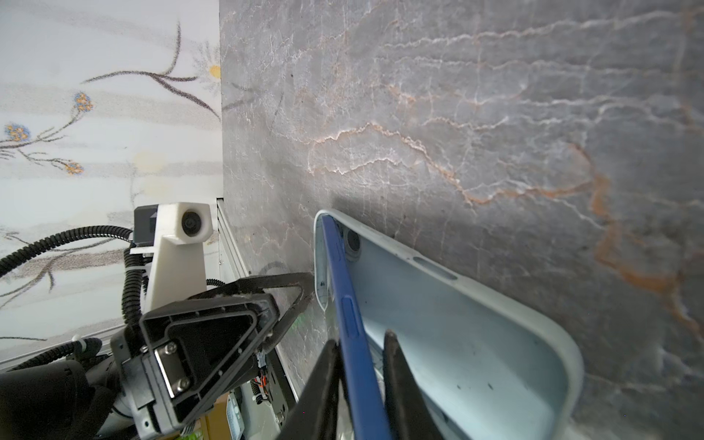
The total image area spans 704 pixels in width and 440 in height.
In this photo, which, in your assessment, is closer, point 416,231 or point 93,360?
point 416,231

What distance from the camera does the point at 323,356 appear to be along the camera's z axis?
0.082 m

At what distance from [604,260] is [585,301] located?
0.013 m

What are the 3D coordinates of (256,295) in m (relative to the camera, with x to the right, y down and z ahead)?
(-0.066, 0.050, 0.156)

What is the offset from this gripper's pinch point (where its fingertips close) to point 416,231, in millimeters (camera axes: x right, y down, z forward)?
(28, -41, 27)

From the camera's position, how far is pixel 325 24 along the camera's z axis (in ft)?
0.524

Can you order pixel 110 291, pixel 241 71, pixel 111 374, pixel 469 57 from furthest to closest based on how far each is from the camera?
1. pixel 110 291
2. pixel 241 71
3. pixel 111 374
4. pixel 469 57

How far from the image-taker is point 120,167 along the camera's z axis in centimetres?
42.4

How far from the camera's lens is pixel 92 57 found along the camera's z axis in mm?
346

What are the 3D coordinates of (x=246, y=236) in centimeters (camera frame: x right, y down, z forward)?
(-18.1, 3.8, 39.2)

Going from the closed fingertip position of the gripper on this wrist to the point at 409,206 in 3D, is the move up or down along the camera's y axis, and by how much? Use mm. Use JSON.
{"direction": "up", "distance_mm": 53}

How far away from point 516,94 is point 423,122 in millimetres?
37

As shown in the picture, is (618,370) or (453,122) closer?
(618,370)

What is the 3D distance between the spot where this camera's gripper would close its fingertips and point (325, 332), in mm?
130

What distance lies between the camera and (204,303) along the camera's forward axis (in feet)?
0.518

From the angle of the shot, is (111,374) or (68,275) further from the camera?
(68,275)

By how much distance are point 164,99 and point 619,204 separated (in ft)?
1.811

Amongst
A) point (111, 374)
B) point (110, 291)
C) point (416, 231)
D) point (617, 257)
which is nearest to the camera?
point (617, 257)

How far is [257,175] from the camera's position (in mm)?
308

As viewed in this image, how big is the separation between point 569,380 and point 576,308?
21 mm

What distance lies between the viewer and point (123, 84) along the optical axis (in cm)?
37.7

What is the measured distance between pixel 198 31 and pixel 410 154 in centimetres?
46.3

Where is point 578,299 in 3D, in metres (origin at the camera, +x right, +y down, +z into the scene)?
(0.066, 0.025, 0.075)

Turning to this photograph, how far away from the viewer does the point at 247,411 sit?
0.532 meters

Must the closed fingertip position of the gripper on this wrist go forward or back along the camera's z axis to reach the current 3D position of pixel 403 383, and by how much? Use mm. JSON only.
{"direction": "back", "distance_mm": 23}

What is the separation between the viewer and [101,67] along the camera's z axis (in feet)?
1.166

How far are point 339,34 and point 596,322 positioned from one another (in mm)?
172
